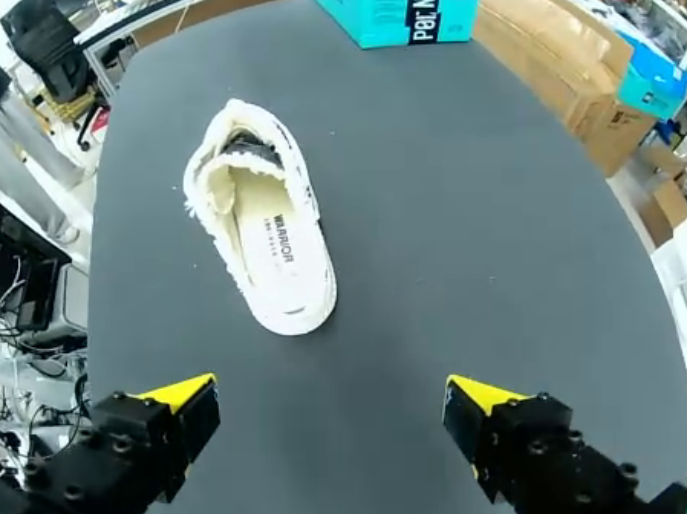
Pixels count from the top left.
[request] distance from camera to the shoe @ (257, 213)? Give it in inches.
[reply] Around 11.4 inches.
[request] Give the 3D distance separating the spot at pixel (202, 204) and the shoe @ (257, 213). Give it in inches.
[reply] I'd say 2.9 inches.
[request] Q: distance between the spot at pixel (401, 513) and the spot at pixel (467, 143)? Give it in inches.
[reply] Roughly 15.8 inches.
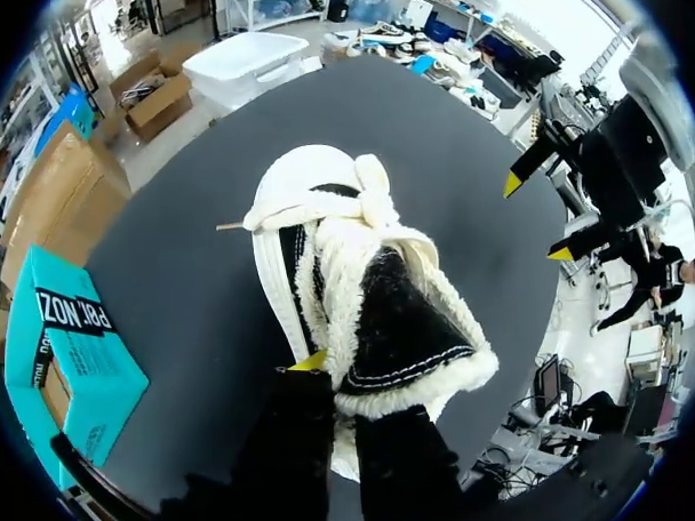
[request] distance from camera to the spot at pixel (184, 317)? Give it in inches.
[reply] Around 9.6 inches.
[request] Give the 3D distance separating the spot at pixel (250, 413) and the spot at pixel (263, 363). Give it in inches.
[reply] I'd say 2.6 inches.
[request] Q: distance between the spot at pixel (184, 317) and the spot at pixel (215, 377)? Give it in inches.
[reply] Roughly 3.3 inches.
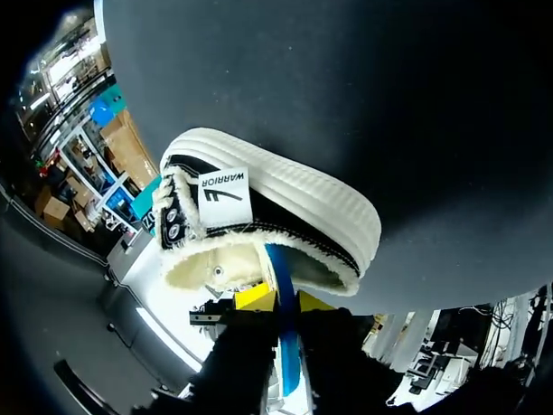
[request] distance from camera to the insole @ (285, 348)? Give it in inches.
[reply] Around 3.1 inches.
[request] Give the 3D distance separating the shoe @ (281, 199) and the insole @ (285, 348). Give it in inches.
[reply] I'd say 3.3 inches.
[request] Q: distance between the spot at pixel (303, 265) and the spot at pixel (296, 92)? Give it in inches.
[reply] Roughly 4.3 inches.
